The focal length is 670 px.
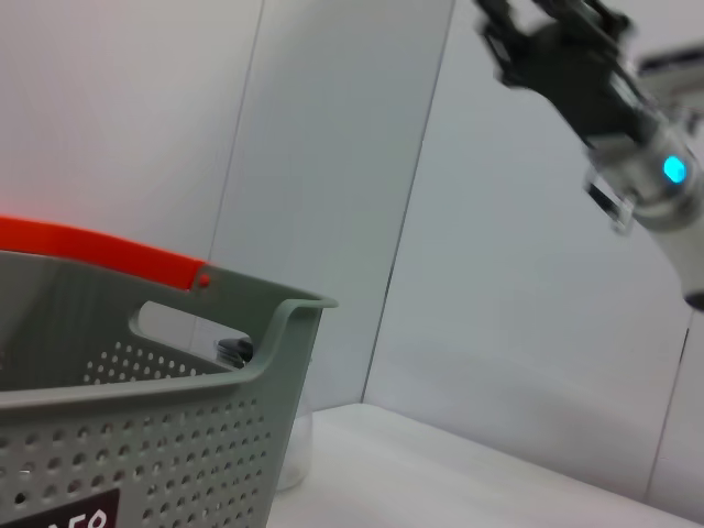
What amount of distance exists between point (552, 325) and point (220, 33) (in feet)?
1.85

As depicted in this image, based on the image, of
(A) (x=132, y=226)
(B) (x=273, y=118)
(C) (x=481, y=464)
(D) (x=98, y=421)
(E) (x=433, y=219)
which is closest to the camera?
(D) (x=98, y=421)

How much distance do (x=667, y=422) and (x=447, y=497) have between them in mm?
331

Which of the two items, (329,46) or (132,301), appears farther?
(329,46)

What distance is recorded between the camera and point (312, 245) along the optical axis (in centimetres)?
81.5

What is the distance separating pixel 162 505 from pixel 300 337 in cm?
11.3

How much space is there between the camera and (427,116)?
1.01 m

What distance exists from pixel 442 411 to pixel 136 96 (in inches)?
24.16

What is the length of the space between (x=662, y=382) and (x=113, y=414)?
76.0 centimetres

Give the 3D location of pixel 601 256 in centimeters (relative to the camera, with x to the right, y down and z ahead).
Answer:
(33.5, -1.6, 88.3)

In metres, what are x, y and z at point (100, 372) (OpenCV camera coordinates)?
(-0.178, 0.075, 0.490)

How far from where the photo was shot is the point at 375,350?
3.310ft

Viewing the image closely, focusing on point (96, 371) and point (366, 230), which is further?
point (366, 230)

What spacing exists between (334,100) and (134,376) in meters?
0.44

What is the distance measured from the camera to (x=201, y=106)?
61.6 centimetres

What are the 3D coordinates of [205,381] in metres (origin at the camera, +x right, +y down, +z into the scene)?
(-0.060, 0.048, 0.288)

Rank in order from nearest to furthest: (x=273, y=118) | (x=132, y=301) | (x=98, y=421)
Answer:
(x=98, y=421)
(x=132, y=301)
(x=273, y=118)

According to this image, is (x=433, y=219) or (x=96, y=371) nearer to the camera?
(x=96, y=371)

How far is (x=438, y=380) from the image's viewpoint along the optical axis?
0.96m

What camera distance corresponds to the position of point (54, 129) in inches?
19.59

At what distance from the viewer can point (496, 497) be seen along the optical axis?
71.4 cm

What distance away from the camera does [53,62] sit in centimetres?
48.7

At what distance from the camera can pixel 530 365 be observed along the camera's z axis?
908 mm
